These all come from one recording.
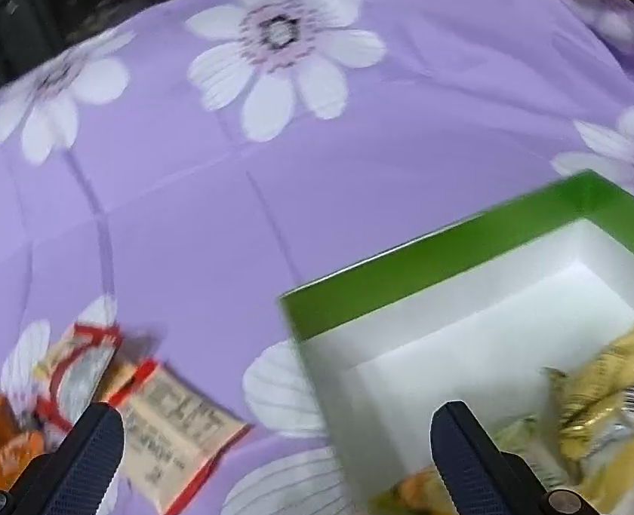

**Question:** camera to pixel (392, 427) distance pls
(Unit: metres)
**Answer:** 0.224 metres

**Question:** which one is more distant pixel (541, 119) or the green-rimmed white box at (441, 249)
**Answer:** pixel (541, 119)

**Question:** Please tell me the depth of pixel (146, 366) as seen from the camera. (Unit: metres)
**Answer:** 0.284 metres

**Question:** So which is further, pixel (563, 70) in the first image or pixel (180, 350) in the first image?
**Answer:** pixel (563, 70) in the first image

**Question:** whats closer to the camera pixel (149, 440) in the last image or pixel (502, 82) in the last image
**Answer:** pixel (149, 440) in the last image

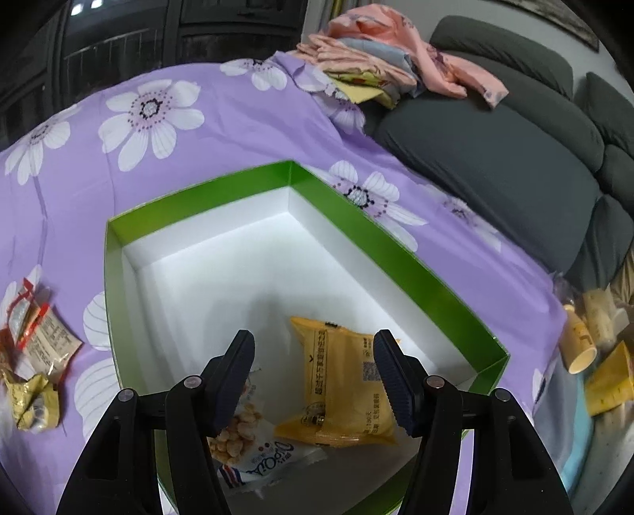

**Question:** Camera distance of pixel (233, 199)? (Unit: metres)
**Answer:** 0.219 metres

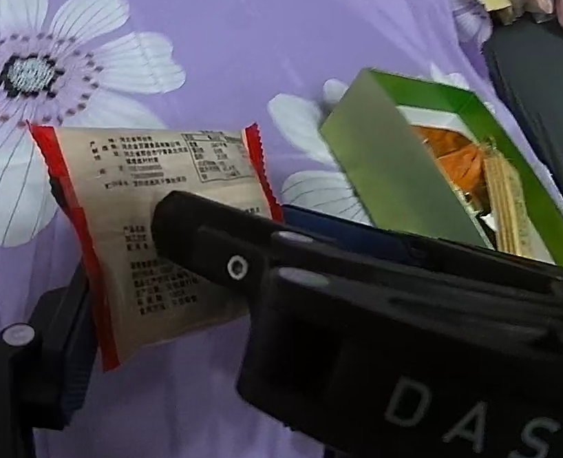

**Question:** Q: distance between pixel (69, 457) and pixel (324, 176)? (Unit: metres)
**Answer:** 0.245 metres

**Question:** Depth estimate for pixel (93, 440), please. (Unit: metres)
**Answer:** 0.144 metres

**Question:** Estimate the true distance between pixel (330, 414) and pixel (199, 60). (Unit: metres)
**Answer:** 0.322 metres

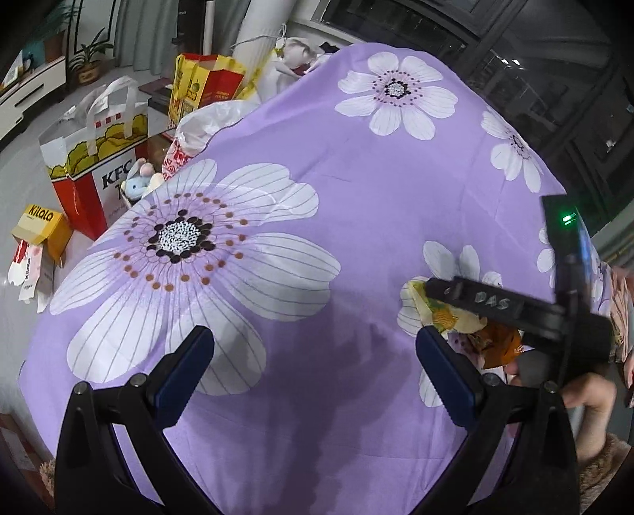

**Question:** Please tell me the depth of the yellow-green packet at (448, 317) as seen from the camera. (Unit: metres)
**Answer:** 0.198 metres

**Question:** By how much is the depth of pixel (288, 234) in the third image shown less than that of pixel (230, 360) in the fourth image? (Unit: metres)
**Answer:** 0.053 metres

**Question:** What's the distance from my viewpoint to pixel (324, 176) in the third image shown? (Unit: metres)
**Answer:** 0.311 metres

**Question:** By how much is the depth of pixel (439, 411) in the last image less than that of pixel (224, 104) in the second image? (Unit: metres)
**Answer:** 0.215 metres

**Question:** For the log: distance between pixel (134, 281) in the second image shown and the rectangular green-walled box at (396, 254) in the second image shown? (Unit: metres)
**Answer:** 0.225 metres

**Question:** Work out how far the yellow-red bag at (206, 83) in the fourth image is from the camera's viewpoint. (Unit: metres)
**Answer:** 0.479 metres

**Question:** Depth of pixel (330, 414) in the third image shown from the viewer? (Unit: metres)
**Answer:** 0.043 metres

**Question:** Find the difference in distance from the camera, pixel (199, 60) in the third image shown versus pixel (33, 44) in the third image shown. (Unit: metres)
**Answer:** 0.081 metres

